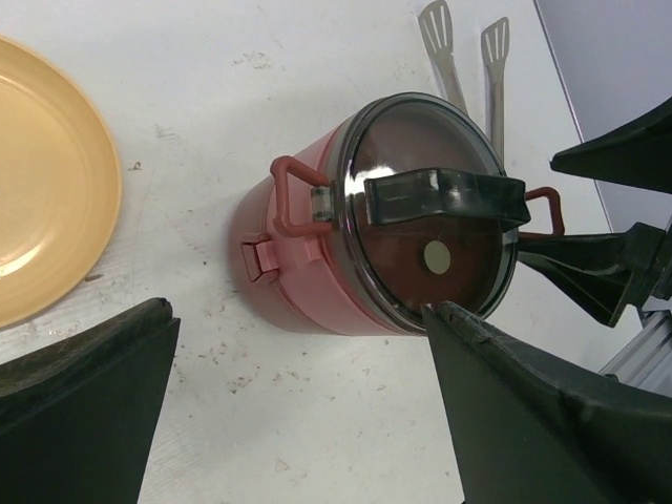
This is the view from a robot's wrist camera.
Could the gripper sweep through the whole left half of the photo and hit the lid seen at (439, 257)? no
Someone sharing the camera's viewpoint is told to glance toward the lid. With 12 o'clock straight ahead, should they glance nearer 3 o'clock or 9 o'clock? 3 o'clock
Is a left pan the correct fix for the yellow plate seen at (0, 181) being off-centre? yes
